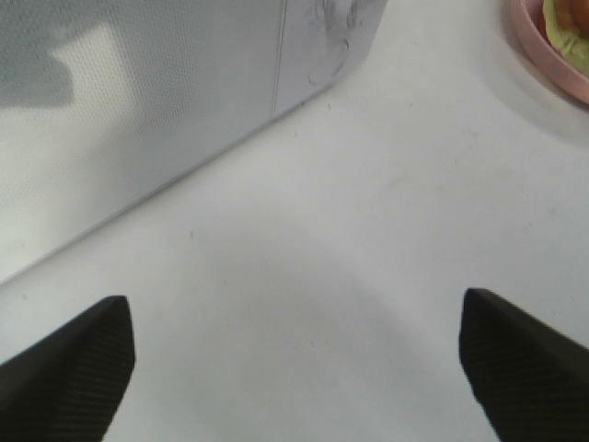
Question: How far apart, point to point, are the surface at (296, 42) and the surface at (225, 215)? Answer in metres. Return JSON.
Answer: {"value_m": 0.124}

Question: For this image, is the surface at (232, 59) less than 0.6 m away from the camera? Return JSON.
Answer: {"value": true}

Question: Distance of the surface at (265, 376) from the lens? Answer in metres. Return JSON.
Answer: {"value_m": 0.272}

